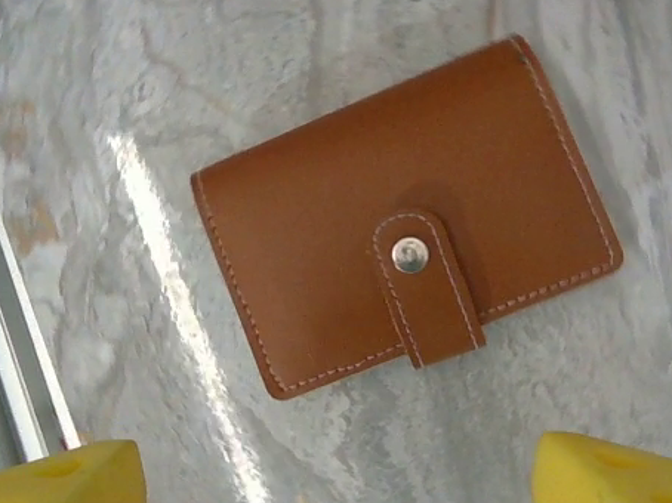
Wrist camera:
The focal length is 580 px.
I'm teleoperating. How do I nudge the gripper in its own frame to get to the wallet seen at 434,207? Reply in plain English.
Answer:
2.7 cm to the right, 1.4 cm up and 7.8 cm forward, relative to the hand.
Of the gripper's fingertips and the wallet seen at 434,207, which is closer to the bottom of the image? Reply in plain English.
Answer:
The gripper's fingertips are closer to the bottom edge than the wallet seen at 434,207.
